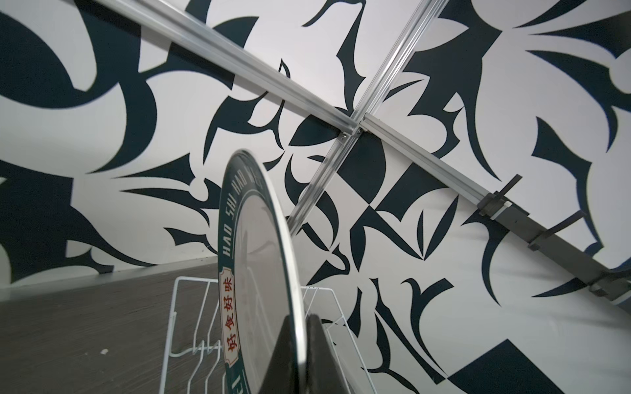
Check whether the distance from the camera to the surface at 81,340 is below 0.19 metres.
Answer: No.
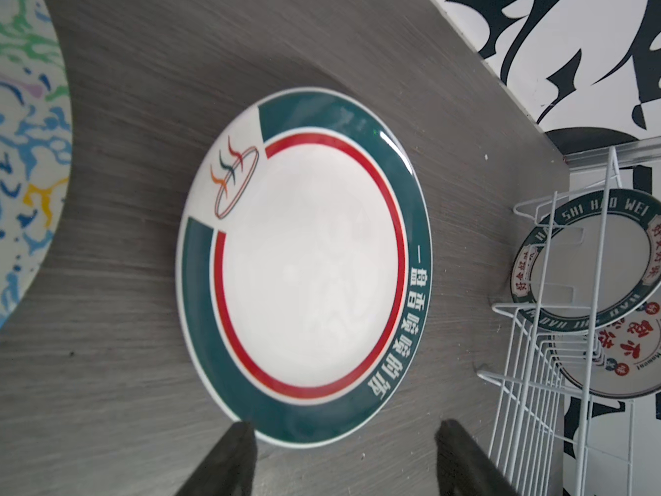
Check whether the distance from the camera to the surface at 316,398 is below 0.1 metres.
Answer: No.
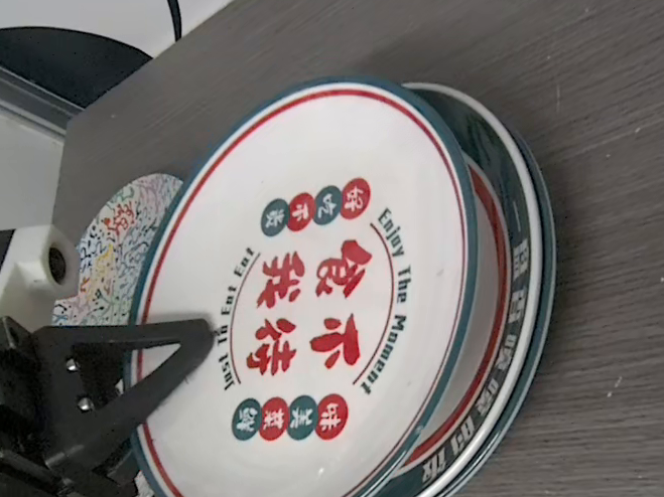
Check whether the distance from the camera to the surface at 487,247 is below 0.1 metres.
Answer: No.
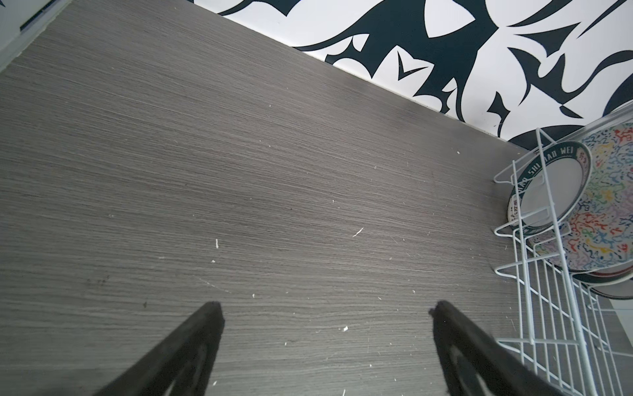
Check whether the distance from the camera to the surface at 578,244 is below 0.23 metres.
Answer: No.
